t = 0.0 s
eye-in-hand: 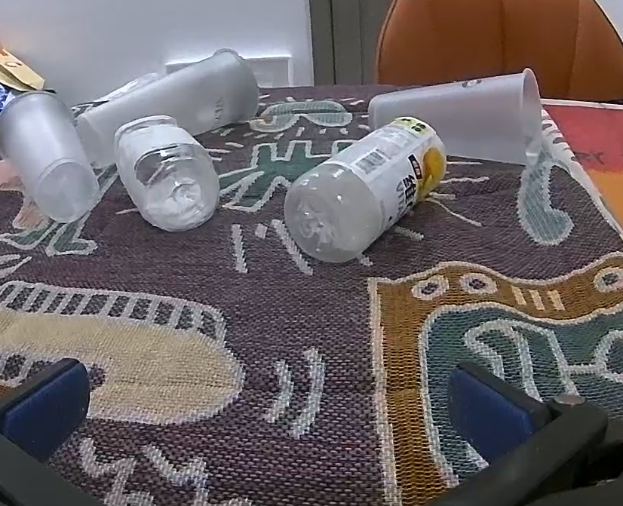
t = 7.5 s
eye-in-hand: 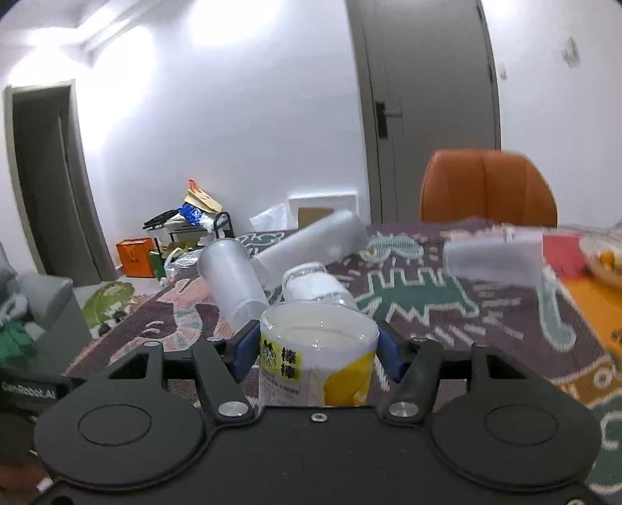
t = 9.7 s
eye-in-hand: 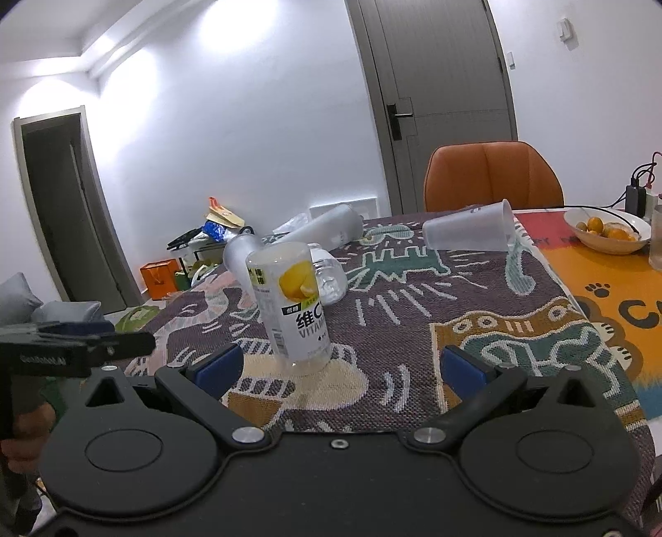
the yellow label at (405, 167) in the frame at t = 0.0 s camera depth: 14.5 in
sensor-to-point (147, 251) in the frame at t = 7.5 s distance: 84.6 in
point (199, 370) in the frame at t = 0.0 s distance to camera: 11.0 in
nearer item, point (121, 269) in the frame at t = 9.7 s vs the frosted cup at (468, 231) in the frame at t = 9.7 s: the frosted cup at (468, 231) in the frame at t = 9.7 s
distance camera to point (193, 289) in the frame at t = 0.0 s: 13.5 in
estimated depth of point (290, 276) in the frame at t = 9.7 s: 10.4 in
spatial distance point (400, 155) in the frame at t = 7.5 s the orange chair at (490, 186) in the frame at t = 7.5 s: 37.6 in
